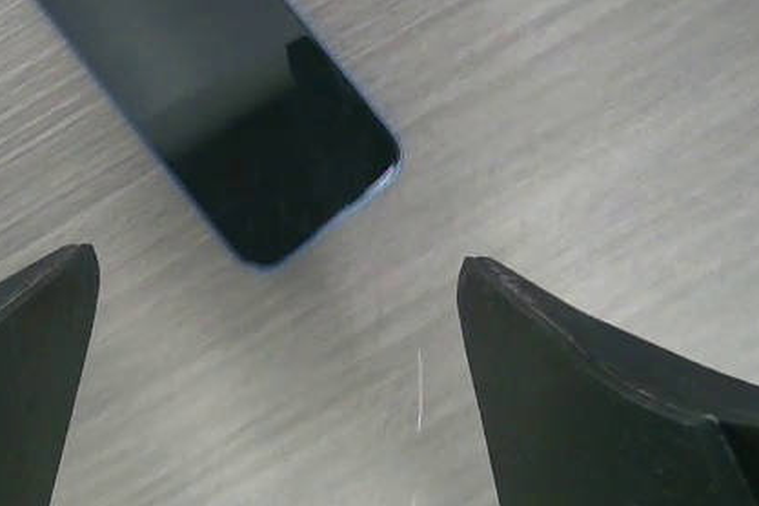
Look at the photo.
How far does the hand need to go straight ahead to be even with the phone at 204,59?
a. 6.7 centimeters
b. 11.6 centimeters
b. 11.6 centimeters
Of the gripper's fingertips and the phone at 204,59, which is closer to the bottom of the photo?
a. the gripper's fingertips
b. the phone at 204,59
a. the gripper's fingertips
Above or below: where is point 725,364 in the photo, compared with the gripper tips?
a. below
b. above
a. below
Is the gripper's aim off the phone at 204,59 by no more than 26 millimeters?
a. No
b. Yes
a. No
